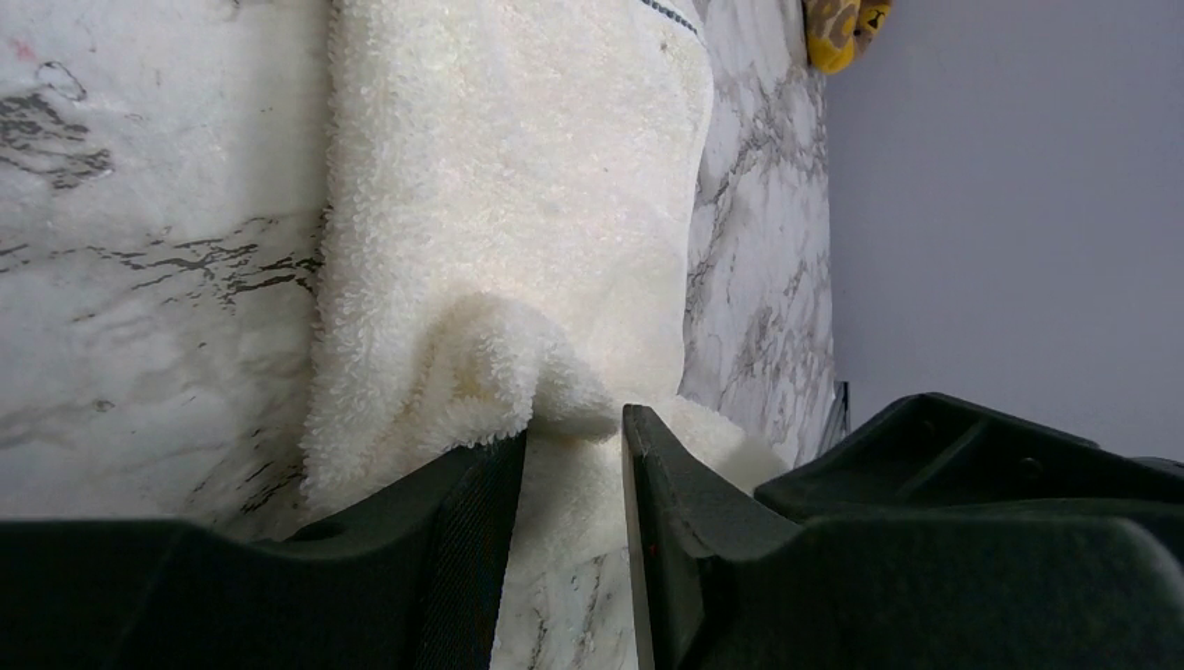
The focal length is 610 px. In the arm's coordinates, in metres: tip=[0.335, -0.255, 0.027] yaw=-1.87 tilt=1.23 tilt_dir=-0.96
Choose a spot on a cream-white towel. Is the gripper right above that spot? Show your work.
Cream-white towel: at (517, 210)
Where the gripper would land: (567, 417)
Error right in the image ≈ -0.008 m
Error up in the image ≈ 0.051 m
Image right, in the arm's axes = (cos(yaw), sin(yaw)) = (cos(-1.87), sin(-1.87)) = (-0.295, -0.956)
Image up, in the arm's axes = (-sin(yaw), cos(yaw)) = (0.956, -0.295)
Move = error right · image right + error up · image up = -0.008 · (-0.295, -0.956) + 0.051 · (0.956, -0.295) = (0.051, -0.007) m
New position = tip + move = (0.335, -0.255) + (0.051, -0.007) = (0.386, -0.262) m
Distance to move = √(0.051² + (-0.007)²) = 0.051 m
Lined up (within 0.02 m)? 0.051 ≥ 0.02, so no
